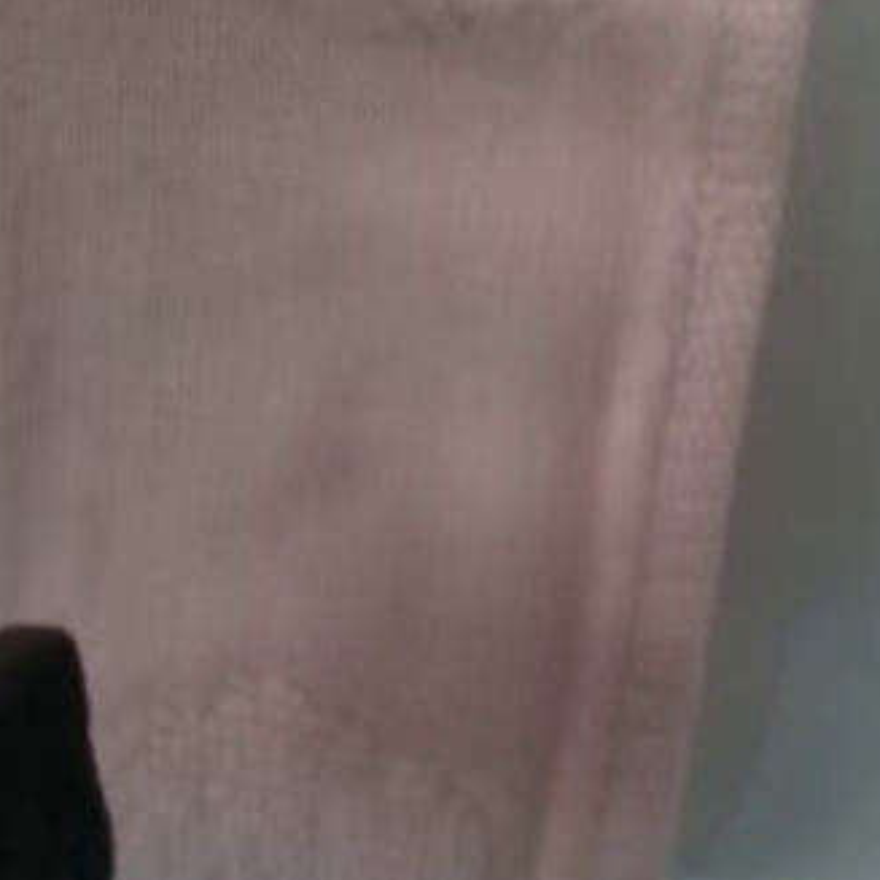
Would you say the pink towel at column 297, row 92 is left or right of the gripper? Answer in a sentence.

Compared with the jaws, the pink towel at column 297, row 92 is off to the left.

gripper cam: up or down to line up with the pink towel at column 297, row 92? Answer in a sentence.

To aim directly at the pink towel at column 297, row 92, the end effector must shift, in its own camera frame, up.

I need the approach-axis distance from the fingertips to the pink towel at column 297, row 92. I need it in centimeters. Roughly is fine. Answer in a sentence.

Depth-wise, along the approach, the pink towel at column 297, row 92 lies in front of the fingers by 4 centimetres.

